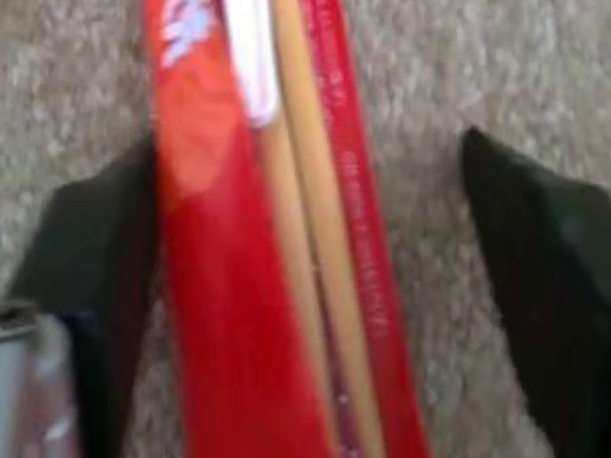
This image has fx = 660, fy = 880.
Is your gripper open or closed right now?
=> It is open, with its dark fingers spread apart.
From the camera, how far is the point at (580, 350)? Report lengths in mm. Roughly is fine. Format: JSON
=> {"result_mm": 90}
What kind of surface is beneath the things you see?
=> It looks like a speckled grey-brown carpet.
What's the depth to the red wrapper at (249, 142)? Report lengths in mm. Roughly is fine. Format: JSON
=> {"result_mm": 113}
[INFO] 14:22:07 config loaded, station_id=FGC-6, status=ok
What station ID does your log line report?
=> FGC-6
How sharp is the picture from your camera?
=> It is quite blurry, with little fine detail visible.
